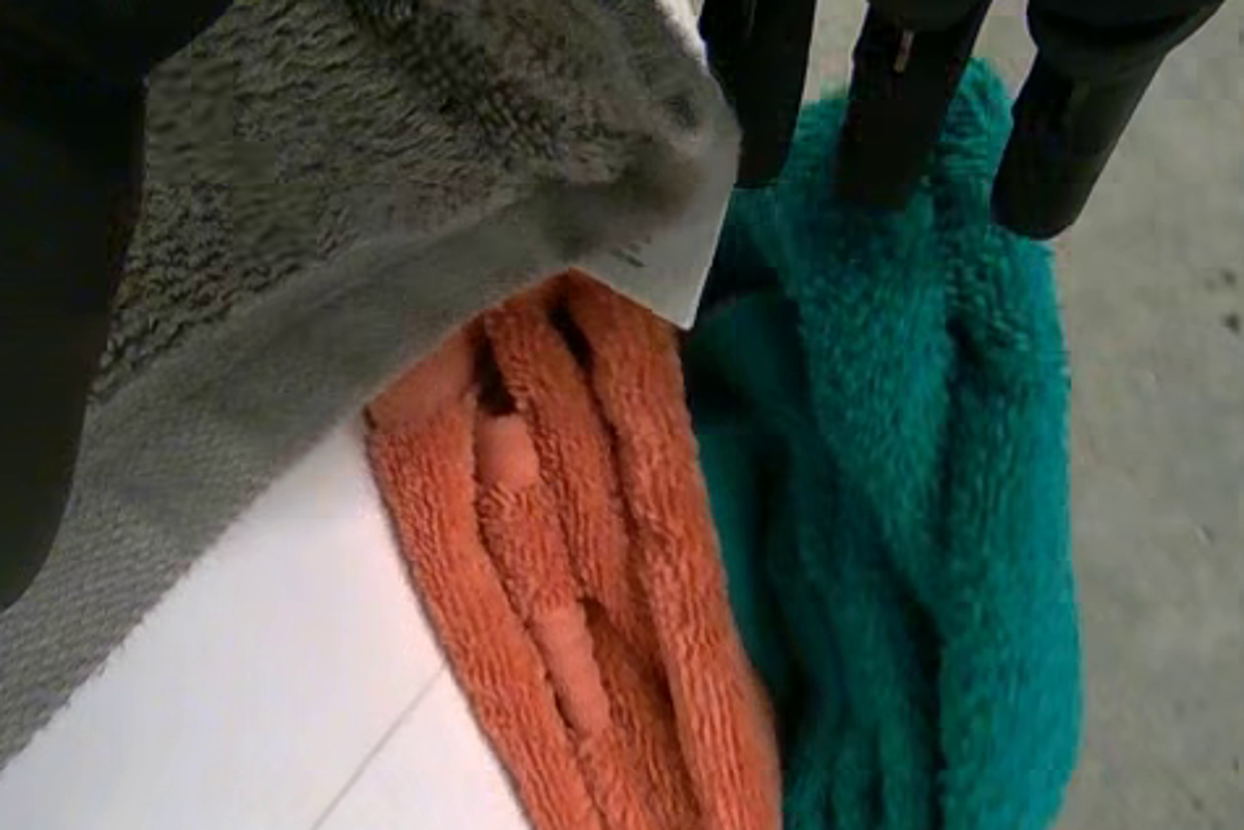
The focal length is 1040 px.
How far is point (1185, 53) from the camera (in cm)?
47.8
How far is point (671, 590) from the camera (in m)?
0.22
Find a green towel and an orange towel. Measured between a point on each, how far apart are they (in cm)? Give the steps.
Green towel: pixel (873, 357), depth ≈ 17.0 cm
Orange towel: pixel (530, 449), depth ≈ 21.8 cm
Offset across the image ≈ 5.9 cm
Depth offset = 21.8 − 17.0 = 4.8 cm
Straight-line distance = √(offset across the image² + depth offset²) = √(5.9² + 4.8²) = 7.6 cm
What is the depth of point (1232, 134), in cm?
48.7
